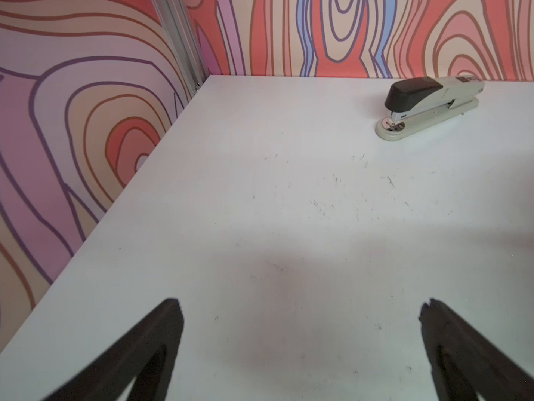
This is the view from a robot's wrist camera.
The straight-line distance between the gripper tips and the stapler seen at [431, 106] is 283 millimeters.
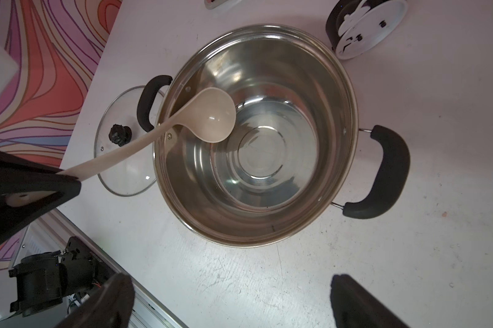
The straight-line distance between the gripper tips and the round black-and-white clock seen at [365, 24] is 336 millimeters.
